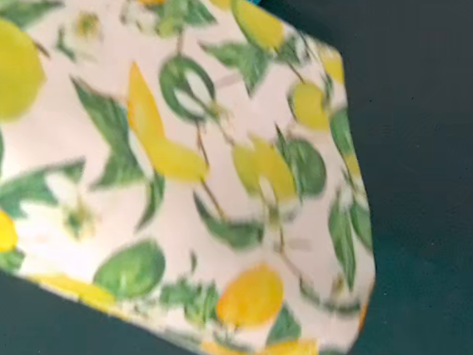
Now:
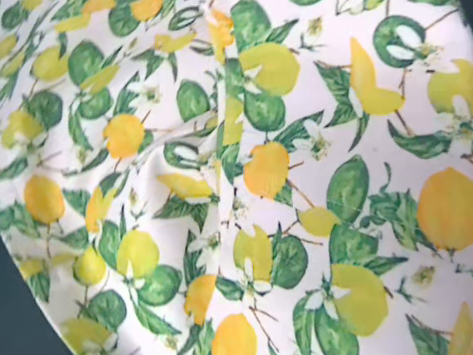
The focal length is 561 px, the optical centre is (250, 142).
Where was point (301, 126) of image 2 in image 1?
moved
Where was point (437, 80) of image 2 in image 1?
moved
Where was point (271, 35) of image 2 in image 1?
moved
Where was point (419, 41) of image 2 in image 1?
moved
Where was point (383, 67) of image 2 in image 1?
moved
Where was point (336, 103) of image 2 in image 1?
moved
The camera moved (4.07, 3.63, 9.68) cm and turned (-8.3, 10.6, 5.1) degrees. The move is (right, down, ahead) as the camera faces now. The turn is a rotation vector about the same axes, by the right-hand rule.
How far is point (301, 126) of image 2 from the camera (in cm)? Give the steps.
In image 1: it moved, so can't triangulate
Depth ~ 20.7 cm
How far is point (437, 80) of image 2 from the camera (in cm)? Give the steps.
In image 1: it moved, so can't triangulate
Depth ~ 19.1 cm
